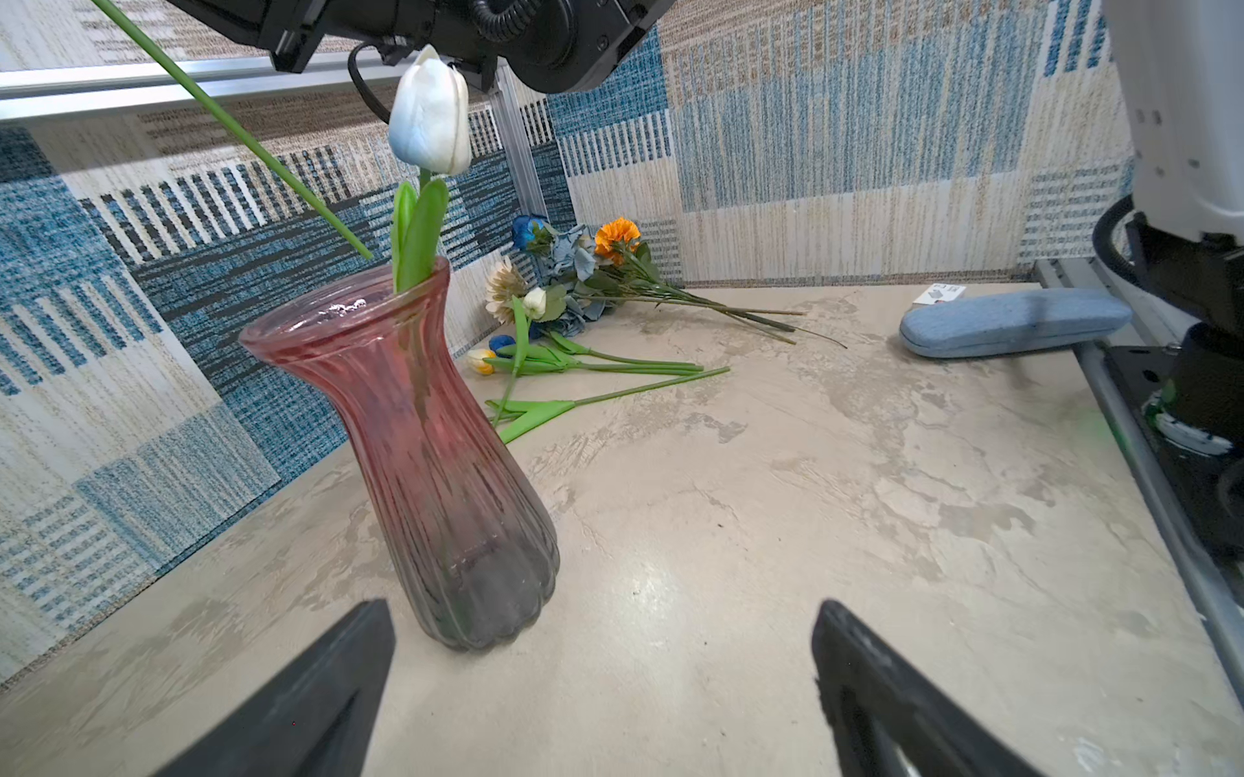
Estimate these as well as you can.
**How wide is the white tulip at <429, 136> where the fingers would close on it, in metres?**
roughly 0.027 m

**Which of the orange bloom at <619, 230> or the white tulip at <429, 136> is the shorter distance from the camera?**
The white tulip is nearer.

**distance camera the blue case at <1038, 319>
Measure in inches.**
Close to 14.6 in.

